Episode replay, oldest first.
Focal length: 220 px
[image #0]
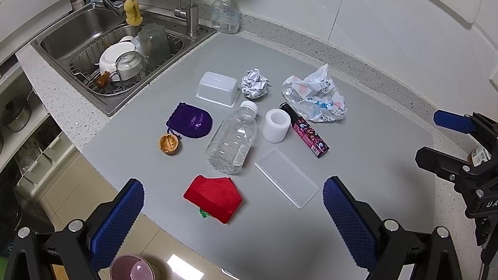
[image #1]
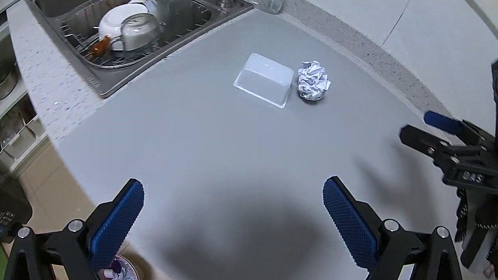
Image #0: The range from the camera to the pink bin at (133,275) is 74.5 centimetres.
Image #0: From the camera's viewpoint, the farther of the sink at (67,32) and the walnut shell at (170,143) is the sink.
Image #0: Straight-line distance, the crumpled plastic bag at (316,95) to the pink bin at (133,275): 107.2 centimetres.
